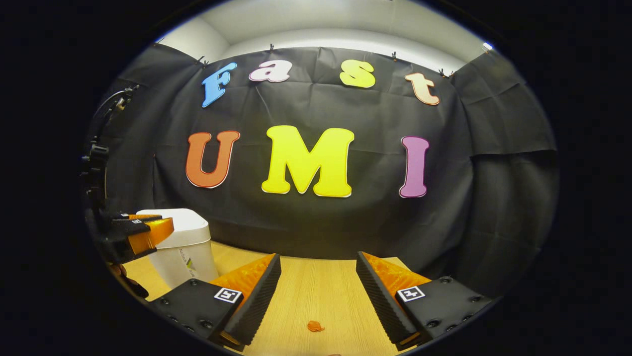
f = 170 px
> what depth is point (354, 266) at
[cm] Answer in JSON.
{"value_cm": 59.1}
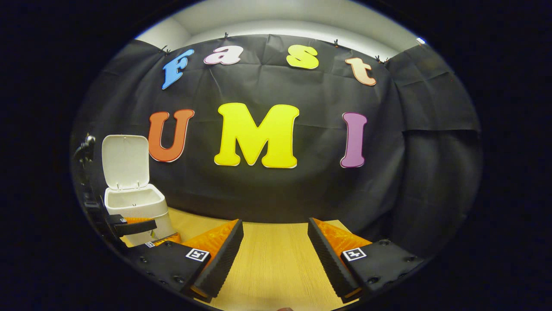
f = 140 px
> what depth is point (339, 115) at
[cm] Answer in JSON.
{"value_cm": 57.2}
